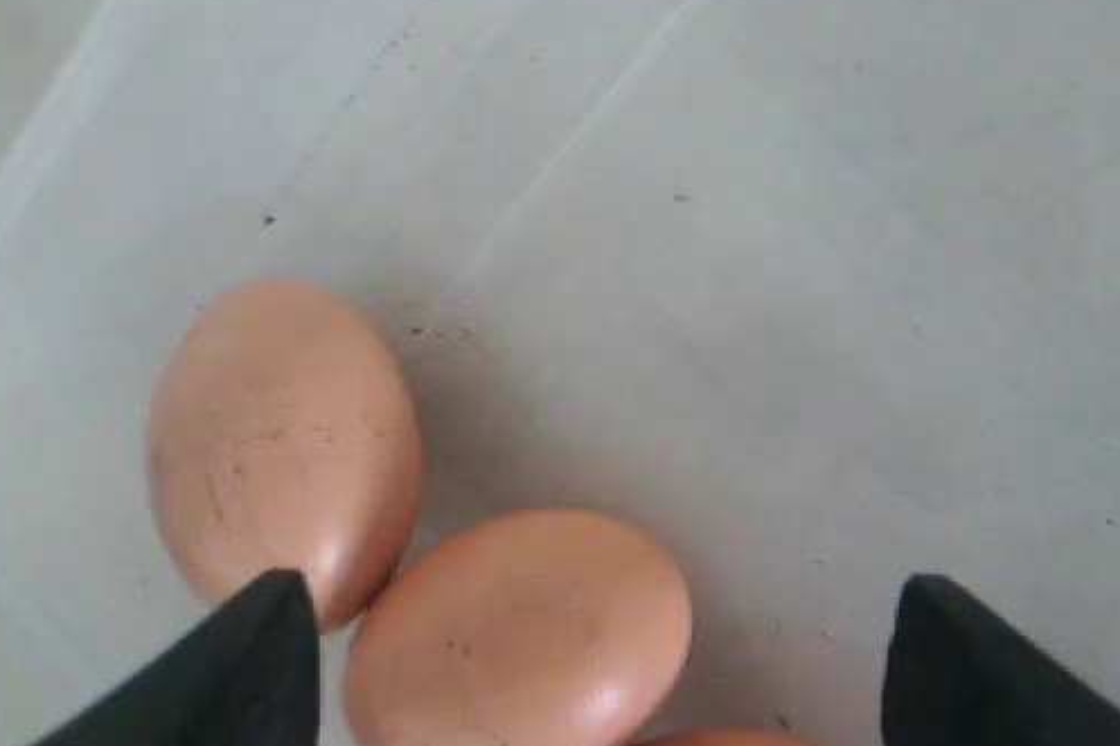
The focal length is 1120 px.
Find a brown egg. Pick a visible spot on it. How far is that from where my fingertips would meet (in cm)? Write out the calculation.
Where the fingertips would meet: at (601, 669), depth ≈ 12.0 cm
Brown egg: at (287, 458), depth ≈ 16.6 cm
Ahead = object depth - fingertip depth = 16.6 - 12.0 = 4.6 cm
Right of the fingertips ≈ -4.6 cm
Down from the fingertips ≈ -1.9 cm
Straight-line distance = √(ahead² + right² + down²) = √(4.6² + (-4.6)² + (-1.9)²) = 6.8 cm
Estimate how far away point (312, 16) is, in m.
0.202
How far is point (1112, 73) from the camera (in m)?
0.167
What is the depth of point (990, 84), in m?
0.171
